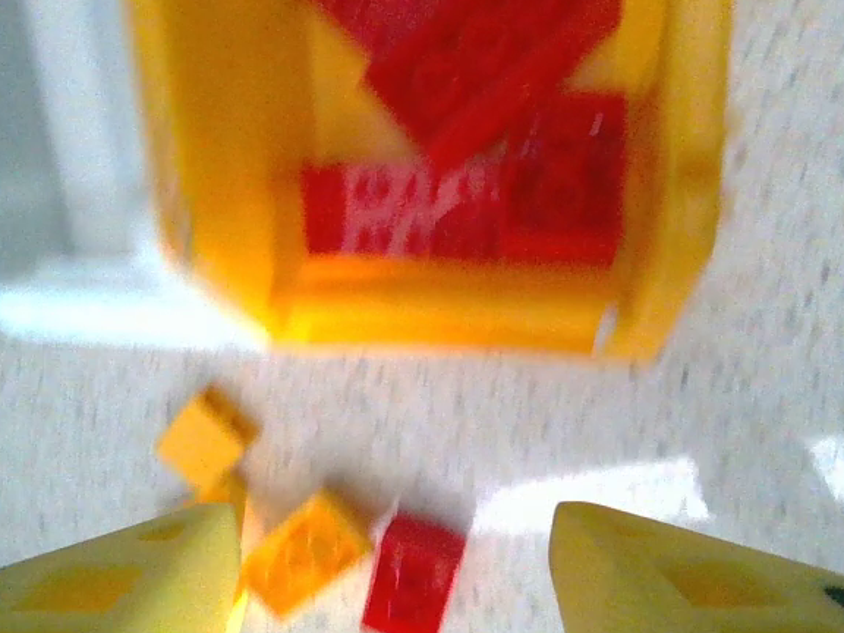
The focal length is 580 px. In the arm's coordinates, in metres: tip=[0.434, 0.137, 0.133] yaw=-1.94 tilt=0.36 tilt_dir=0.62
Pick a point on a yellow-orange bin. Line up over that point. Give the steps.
Yellow-orange bin: pixel (427, 320)
Where the gripper would land: (479, 360)
Gap right in the image ~ -0.015 m
Gap up in the image ~ 0.014 m
Image right, in the arm's axes = (cos(yaw), sin(yaw)) = (cos(-1.94), sin(-1.94)) = (-0.361, -0.933)
Image up, in the arm's axes = (-sin(yaw), cos(yaw)) = (0.933, -0.361)
Move = gap right * image right + gap up * image up = -0.015 * (-0.361, -0.933) + 0.014 * (0.933, -0.361) = (0.018, 0.009) m
Target = tip + move = (0.434, 0.137) + (0.018, 0.009) = (0.452, 0.146) m
Length of the move = sqrt(0.018**2 + 0.009**2) = 0.02012 m
Already lined up (within 0.02 m)? 0.02012 >= 0.02, so no
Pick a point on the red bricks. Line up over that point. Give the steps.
Red bricks: pixel (500, 63)
Where the gripper would land: (479, 360)
Gap right in the image ~ 0.002 m
Gap up in the image ~ 0.083 m
Image right, in the arm's axes = (cos(yaw), sin(yaw)) = (cos(-1.94), sin(-1.94)) = (-0.361, -0.933)
Image up, in the arm's axes = (-sin(yaw), cos(yaw)) = (0.933, -0.361)
Move = gap right * image right + gap up * image up = 0.002 * (-0.361, -0.933) + 0.083 * (0.933, -0.361) = (0.077, -0.032) m
Target = tip + move = (0.434, 0.137) + (0.077, -0.032) = (0.511, 0.105) m
Length of the move = sqrt(0.077**2 + (-0.032)**2) = 0.083 m
Already lined up (within 0.02 m)? 0.083 >= 0.02, so no
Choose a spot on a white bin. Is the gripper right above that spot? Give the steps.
White bin: pixel (75, 301)
Where the gripper would land: (479, 360)
Gap right in the image ~ -0.142 m
Gap up in the image ~ 0.013 m
Image right, in the arm's axes = (cos(yaw), sin(yaw)) = (cos(-1.94), sin(-1.94)) = (-0.361, -0.933)
Image up, in the arm's axes = (-sin(yaw), cos(yaw)) = (0.933, -0.361)
Move = gap right * image right + gap up * image up = -0.142 * (-0.361, -0.933) + 0.013 * (0.933, -0.361) = (0.063, 0.128) m
Target = tip + move = (0.434, 0.137) + (0.063, 0.128) = (0.497, 0.265) m
Length of the move = sqrt(0.063**2 + 0.128**2) = 0.143 m
Lined up (within 0.02 m)? 0.143 >= 0.02, so no
